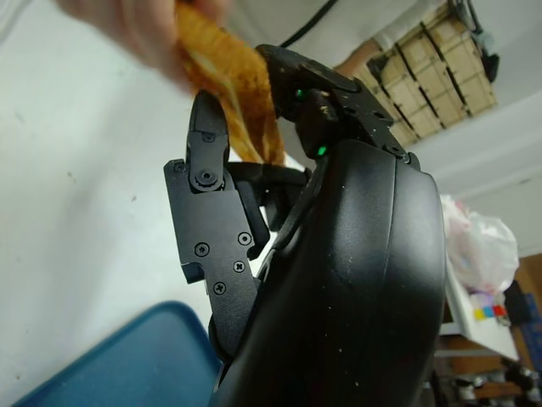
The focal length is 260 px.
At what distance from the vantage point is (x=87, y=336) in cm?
21.3

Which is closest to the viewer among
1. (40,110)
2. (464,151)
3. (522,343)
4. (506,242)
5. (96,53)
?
(40,110)

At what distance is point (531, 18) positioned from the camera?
2198 millimetres

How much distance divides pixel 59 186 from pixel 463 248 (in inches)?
58.06

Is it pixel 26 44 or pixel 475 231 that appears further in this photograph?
pixel 475 231

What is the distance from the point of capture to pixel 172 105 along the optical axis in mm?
363

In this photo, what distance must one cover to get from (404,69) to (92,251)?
10.842 ft

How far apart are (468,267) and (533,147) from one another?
249.4 centimetres

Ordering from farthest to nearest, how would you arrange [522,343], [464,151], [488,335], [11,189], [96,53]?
[464,151]
[522,343]
[488,335]
[96,53]
[11,189]

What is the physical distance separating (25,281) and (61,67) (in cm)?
22.4

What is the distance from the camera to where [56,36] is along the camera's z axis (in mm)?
268

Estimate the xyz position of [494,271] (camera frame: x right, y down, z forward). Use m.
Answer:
(0.999, 0.305, 1.164)

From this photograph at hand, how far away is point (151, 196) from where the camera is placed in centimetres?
29.4

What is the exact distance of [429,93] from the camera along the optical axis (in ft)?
9.197

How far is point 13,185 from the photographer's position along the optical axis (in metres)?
0.209

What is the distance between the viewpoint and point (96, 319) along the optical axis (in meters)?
0.222

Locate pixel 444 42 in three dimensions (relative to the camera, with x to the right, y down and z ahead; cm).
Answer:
(171.2, -159.2, 250.8)

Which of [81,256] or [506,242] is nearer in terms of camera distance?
[81,256]

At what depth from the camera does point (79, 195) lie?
9.57 inches

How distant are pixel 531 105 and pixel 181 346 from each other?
3669 mm

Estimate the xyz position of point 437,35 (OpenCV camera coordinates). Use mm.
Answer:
(1627, -1649, 2490)

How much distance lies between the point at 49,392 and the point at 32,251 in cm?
11.0

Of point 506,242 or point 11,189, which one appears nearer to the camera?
point 11,189
